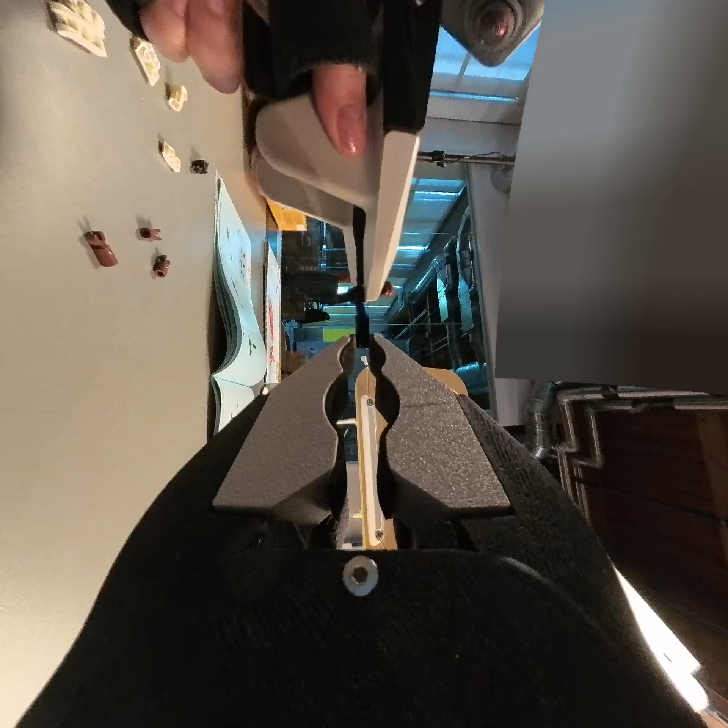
Q: Of the two, the spot at column 341, row 145 and the spot at column 529, row 726, which is closest to the camera? Tell me briefly.
A: I'd say the spot at column 529, row 726.
Q: Of the two, the spot at column 164, row 416 and the spot at column 651, row 526, which is closest to the camera? Tell me briefly.
A: I'd say the spot at column 164, row 416.
Q: Of the two, the spot at column 121, row 137 and the spot at column 471, row 203, which is closest to the camera? Tell me briefly.
A: I'd say the spot at column 121, row 137.
Q: How much distance separates the camera from the spot at column 51, row 511, in inches? Roughly is fine. Tell me briefly.
A: It's 4 inches away.
